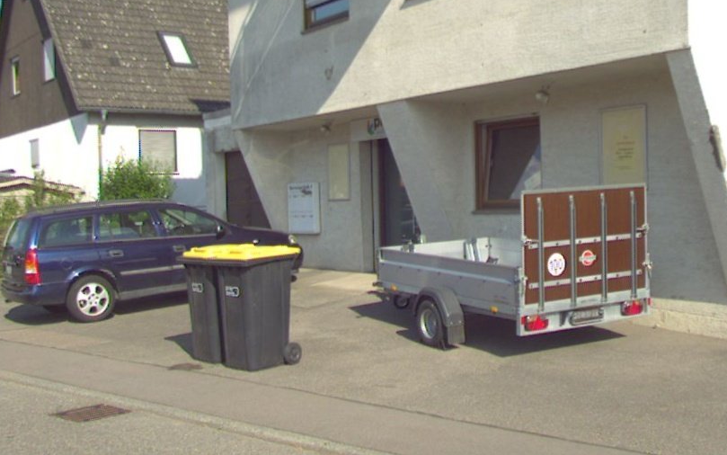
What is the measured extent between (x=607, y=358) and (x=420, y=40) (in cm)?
454

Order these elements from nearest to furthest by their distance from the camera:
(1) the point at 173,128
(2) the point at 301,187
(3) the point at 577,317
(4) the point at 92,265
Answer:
1. (3) the point at 577,317
2. (4) the point at 92,265
3. (2) the point at 301,187
4. (1) the point at 173,128

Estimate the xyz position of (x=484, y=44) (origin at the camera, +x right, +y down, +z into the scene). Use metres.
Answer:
(1.34, -1.97, 9.87)

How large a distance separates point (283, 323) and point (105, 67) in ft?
60.7

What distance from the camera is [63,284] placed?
448 inches

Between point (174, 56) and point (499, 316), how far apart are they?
20230 mm

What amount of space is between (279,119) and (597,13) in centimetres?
621

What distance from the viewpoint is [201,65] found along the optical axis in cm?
2670

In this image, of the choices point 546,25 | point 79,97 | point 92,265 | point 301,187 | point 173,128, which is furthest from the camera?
point 173,128

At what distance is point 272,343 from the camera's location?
8.11 meters

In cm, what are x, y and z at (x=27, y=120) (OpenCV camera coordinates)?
(-1057, -330, 2833)

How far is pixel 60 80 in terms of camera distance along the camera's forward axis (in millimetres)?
25375

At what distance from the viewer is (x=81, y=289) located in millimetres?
11541

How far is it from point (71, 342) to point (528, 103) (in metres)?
6.02

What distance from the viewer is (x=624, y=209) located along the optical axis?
8418 millimetres

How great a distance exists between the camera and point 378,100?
11524 mm

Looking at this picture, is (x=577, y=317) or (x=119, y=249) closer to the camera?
(x=577, y=317)

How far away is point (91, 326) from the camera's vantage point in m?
11.5

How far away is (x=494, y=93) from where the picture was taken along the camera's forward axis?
10.6 meters

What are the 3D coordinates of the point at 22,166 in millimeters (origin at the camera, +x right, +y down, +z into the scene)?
(-10965, -1912, 28966)

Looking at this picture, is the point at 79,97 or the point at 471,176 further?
the point at 79,97

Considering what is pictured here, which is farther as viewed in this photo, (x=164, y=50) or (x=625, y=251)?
(x=164, y=50)

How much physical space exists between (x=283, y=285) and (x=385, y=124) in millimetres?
4041
